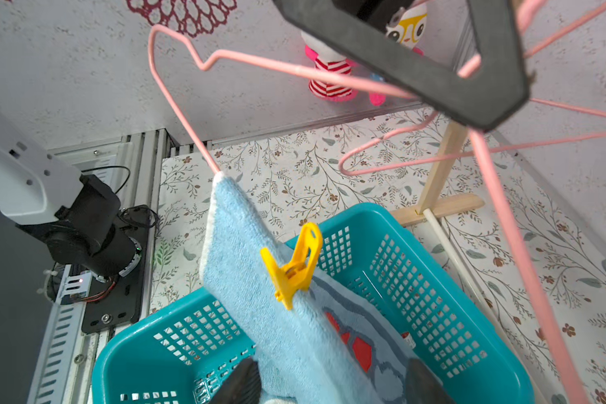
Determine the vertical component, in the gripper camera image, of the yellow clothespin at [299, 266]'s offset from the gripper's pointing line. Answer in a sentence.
Viewed through the wrist-mounted camera, the yellow clothespin at [299, 266] is displaced vertically from the gripper's boresight by 0.8 cm up.
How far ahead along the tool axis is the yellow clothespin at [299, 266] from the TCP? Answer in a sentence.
Only counting the approach direction, the yellow clothespin at [299, 266] is forward of the fingertip plane by 4.9 cm.
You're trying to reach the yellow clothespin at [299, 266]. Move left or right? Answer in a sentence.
The side of the gripper that the yellow clothespin at [299, 266] is on is the left.
